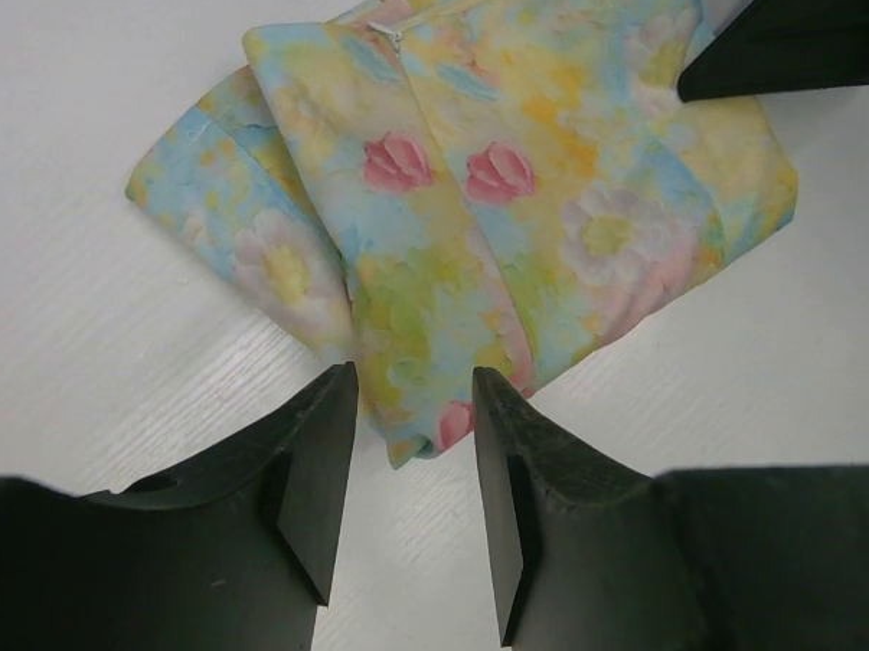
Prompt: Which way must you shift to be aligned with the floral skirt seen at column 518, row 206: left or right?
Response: Right for the floral skirt seen at column 518, row 206.

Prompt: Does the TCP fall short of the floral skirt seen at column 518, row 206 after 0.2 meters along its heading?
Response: No.

